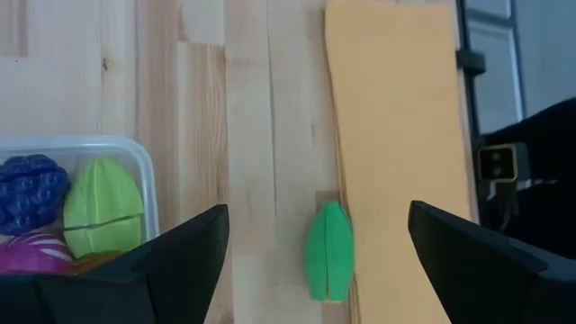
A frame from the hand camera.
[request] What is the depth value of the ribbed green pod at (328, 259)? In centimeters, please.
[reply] 25.5 centimeters
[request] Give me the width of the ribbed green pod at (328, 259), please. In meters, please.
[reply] 0.043 meters
